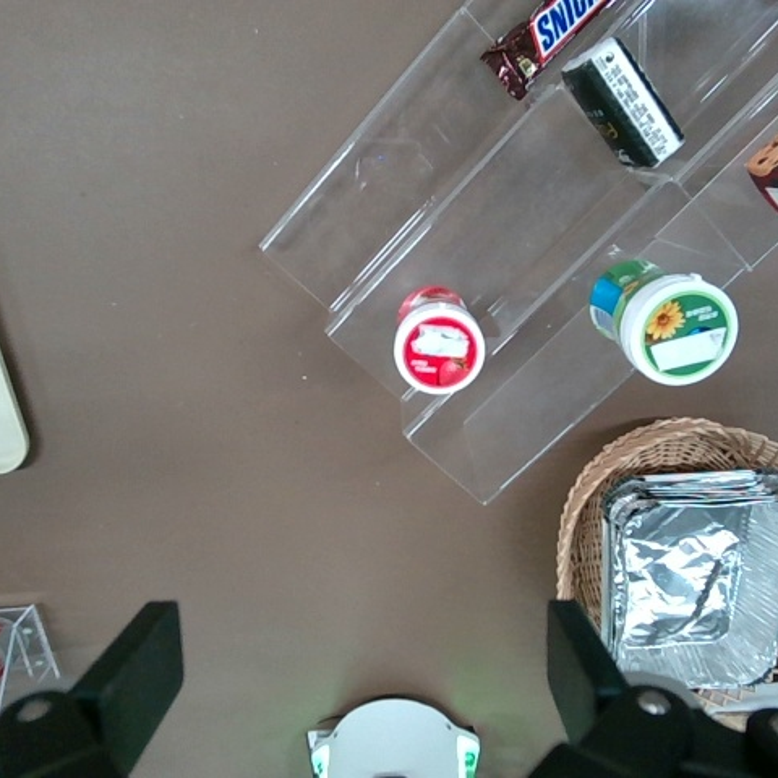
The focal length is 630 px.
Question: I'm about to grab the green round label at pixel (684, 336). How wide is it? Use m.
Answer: 0.043

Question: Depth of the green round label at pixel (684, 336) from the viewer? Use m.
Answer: 0.309

